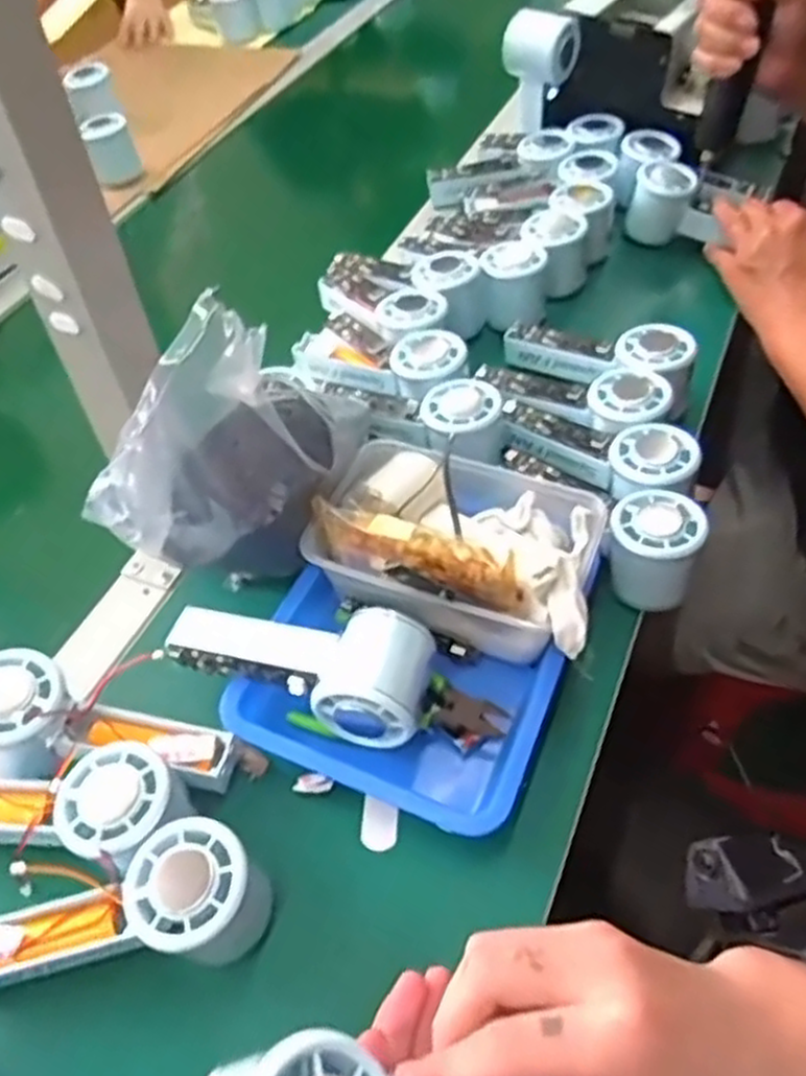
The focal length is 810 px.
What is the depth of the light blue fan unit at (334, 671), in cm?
46.6
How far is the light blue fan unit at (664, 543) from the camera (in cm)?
52.1
